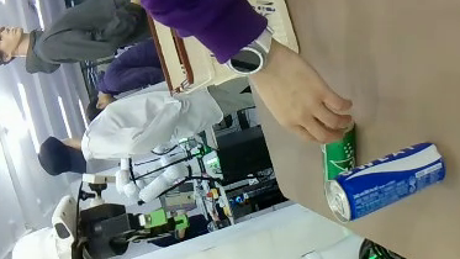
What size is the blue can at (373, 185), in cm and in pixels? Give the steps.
Real size ≈ 14.0 cm
Edges: (328, 204), (441, 157)
Size in the image = √((441 − 328)² + (204 − 157)²) = 122 px
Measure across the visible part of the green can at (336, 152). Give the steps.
Real size ≈ 4.8 cm
Edges: (323, 153), (354, 152)
Size in the image = √((354 − 323)² + (153 − 152)²) = 31 px
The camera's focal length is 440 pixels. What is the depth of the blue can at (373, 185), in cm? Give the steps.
Distance = focal length × real size / size in the image = 440 × 14.0 / 122 = 50.5 cm
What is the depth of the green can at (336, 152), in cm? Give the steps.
Distance = focal length × real size / size in the image = 440 × 4.8 / 31 = 68.1 cm
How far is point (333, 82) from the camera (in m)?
0.68
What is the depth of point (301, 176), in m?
0.98
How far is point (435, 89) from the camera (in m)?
0.45
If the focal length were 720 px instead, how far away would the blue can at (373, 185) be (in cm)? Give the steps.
Distance = focal length × real size / size in the image = 720 × 14.0 / 122 = 82.6 cm
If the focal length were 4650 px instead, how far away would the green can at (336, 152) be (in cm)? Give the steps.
Distance = focal length × real size / size in the image = 4650 × 4.8 / 31 = 720.0 cm
